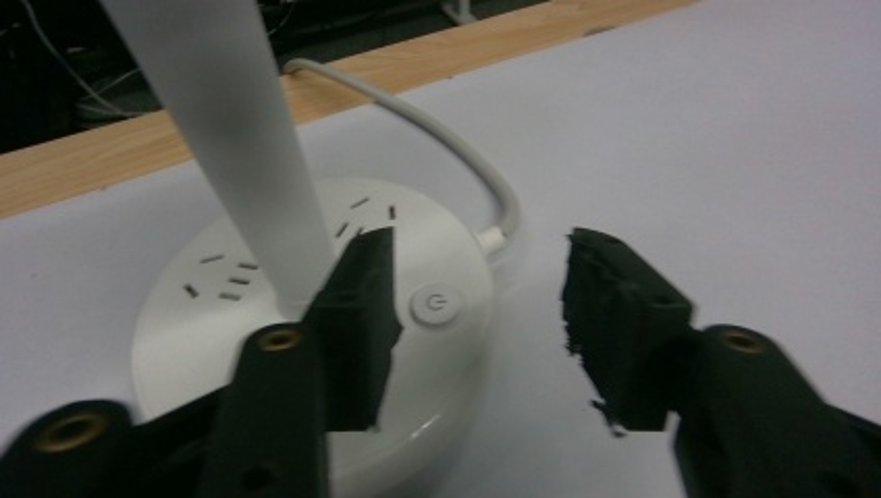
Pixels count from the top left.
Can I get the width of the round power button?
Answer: Around 16 millimeters
